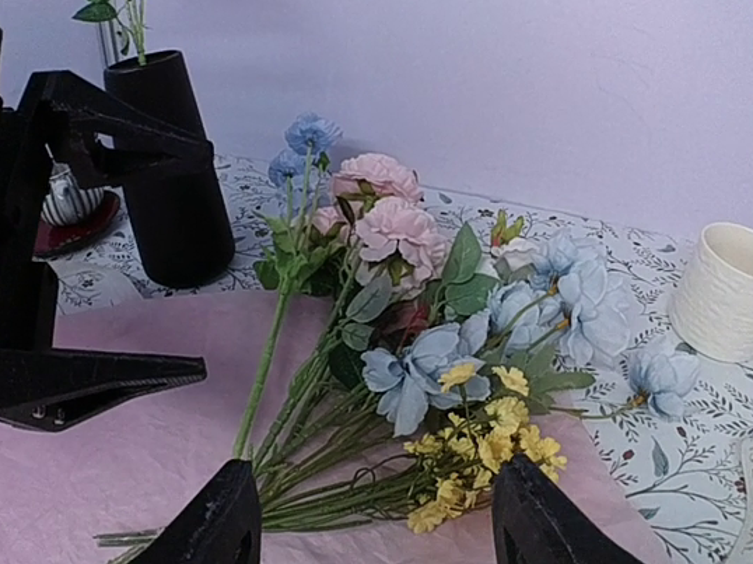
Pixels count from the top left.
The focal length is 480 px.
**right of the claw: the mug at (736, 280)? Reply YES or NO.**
YES

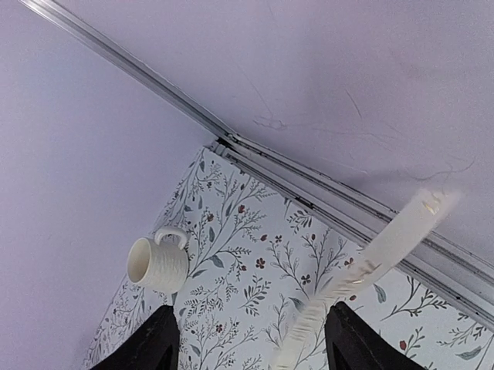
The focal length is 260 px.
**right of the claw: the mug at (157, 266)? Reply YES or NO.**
NO

